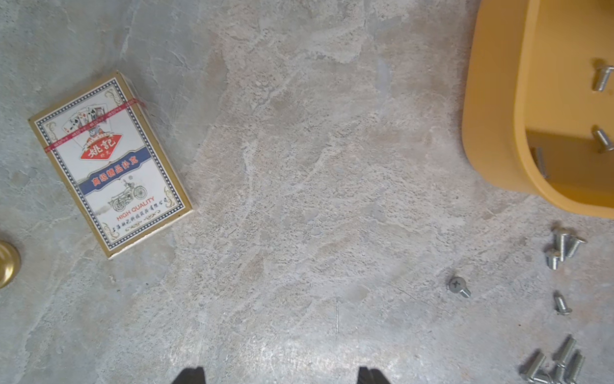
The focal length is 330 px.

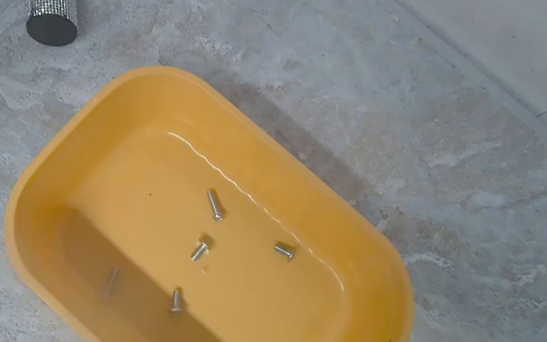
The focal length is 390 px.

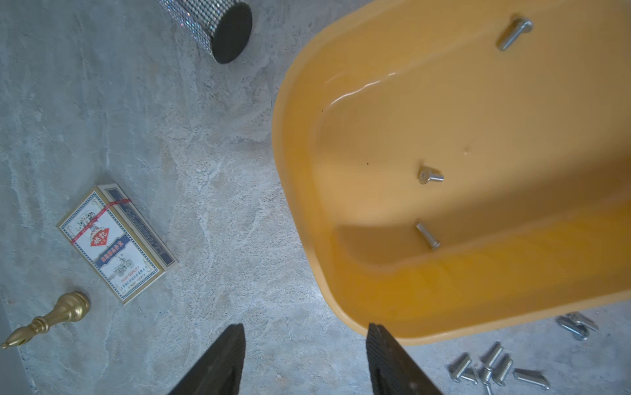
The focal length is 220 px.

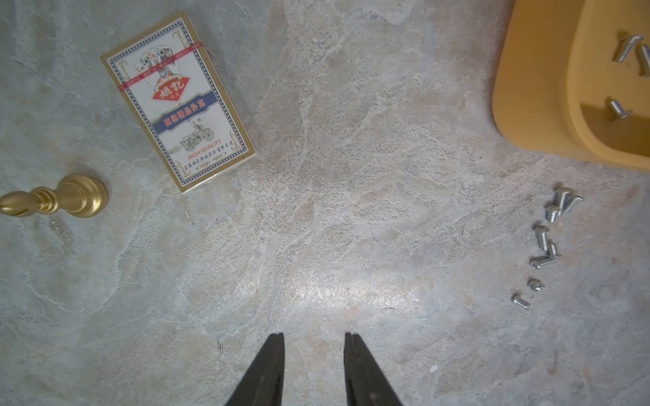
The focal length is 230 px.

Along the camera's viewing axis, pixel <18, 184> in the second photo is 8.4 inches out.
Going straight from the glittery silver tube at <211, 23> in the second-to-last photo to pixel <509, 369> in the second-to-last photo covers 13.2 inches.
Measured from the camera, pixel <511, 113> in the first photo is 6.8 inches away.
